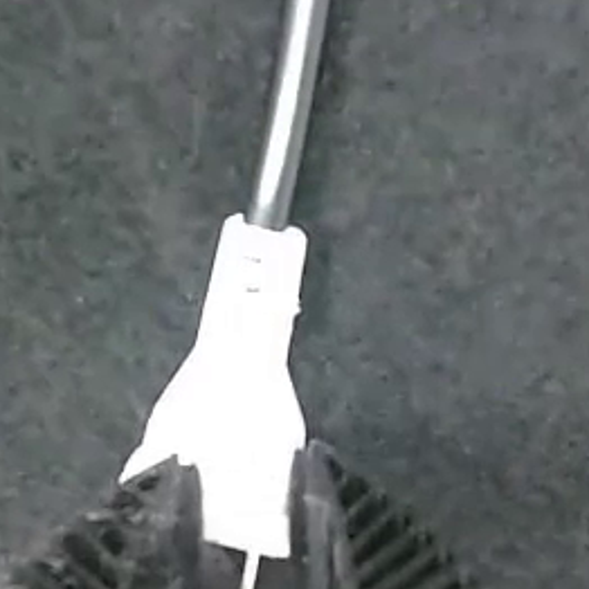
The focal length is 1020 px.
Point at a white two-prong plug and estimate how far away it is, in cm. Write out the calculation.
Location: (223, 419)
Edge pixels: (155, 408), (305, 427)
Apparent size = sqrt((305 - 155)^2 + (427 - 408)^2) = 151 px
Physical size: about 1.9 cm
Depth = focal length * physical size / apparent size = 1020 * 1.9 / 151 = 12.8 cm
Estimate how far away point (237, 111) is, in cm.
11.3
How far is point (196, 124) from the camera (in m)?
0.113
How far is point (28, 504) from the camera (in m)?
0.131
